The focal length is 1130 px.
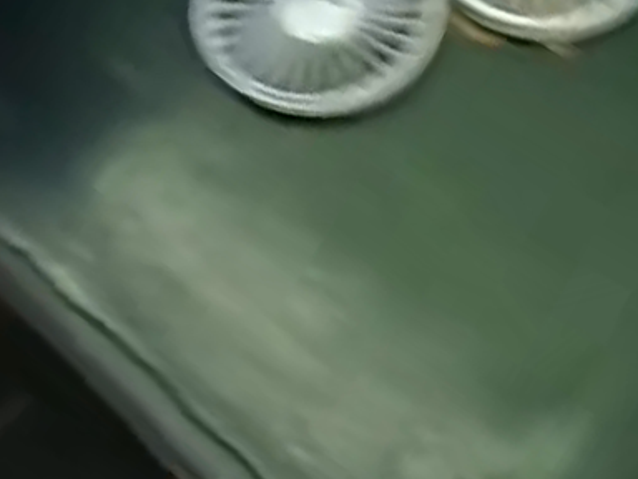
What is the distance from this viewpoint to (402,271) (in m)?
0.390

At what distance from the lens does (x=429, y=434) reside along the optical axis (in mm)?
362

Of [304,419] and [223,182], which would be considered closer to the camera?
[304,419]

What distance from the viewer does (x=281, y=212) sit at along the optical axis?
0.402 m

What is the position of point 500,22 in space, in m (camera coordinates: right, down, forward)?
(0.068, -0.081, 0.417)

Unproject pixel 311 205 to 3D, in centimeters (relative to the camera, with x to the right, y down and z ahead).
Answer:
(-0.3, -1.2, 40.3)

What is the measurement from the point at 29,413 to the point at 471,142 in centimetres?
82.1

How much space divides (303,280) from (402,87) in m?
0.081

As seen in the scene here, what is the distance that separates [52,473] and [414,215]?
0.827 m

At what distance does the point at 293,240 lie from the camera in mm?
398

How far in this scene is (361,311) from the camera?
1.266 ft

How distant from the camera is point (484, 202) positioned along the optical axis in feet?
1.313

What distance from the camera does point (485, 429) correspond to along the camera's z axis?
0.364 m

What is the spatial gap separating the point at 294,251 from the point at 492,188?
0.244 ft

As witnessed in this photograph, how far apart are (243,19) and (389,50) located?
5.9cm

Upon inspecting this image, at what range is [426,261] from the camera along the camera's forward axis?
39.1 cm

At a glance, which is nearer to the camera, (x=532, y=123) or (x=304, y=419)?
(x=304, y=419)

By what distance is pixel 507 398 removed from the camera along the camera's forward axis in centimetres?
37.0

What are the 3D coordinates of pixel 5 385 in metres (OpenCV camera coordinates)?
(-0.308, 0.143, 1.122)

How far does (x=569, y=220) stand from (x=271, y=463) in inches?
5.31
